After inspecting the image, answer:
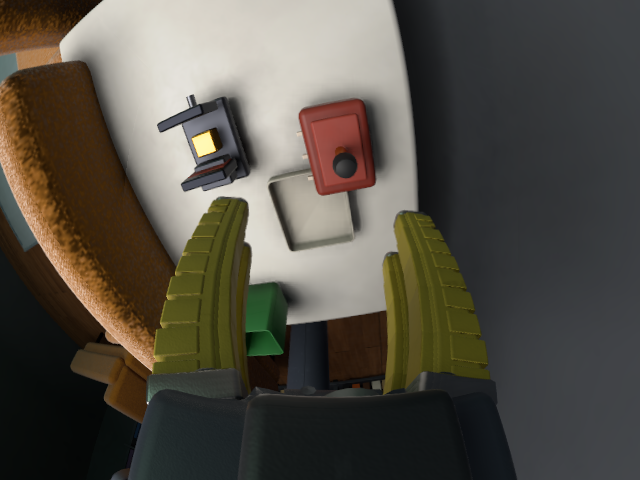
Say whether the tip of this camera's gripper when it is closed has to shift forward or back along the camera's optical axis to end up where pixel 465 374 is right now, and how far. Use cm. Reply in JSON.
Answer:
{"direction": "back", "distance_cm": 9.1}

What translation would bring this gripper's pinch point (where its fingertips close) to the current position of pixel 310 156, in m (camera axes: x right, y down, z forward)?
(-0.013, -0.112, 0.182)

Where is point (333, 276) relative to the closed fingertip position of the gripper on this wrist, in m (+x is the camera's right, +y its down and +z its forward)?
(0.028, 0.077, 0.378)

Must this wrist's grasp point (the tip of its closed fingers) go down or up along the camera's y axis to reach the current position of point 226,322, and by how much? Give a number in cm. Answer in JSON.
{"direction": "down", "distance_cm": 2.5}

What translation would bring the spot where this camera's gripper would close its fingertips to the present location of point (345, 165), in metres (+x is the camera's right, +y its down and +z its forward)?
(0.026, -0.077, 0.107)

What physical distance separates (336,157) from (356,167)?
0.080 feet

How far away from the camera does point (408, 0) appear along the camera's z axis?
0.405m

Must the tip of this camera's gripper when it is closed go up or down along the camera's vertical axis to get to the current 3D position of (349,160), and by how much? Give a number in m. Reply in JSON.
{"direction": "up", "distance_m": 0.082}

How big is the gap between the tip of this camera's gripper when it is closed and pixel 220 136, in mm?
275

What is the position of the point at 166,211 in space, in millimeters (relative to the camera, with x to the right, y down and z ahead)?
(-300, -56, 429)

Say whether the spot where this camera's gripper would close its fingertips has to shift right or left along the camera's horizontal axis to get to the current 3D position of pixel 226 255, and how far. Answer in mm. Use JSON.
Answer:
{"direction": "left", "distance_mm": 37}

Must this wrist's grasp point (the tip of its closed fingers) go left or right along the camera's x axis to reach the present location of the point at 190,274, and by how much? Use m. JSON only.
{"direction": "left", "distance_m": 0.046}

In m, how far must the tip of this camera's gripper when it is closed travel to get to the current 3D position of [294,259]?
0.357

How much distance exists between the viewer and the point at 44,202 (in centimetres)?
20.5

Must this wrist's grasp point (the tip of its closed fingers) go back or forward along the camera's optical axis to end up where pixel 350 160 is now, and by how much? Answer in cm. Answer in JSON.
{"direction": "forward", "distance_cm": 10.5}

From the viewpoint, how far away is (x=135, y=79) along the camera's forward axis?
11.08 inches

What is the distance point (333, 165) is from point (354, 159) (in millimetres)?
24

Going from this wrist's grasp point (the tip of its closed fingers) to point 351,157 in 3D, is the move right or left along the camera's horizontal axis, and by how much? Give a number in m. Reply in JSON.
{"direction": "right", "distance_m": 0.033}

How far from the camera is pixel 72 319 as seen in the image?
6.660 feet

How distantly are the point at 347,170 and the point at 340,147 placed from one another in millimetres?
69
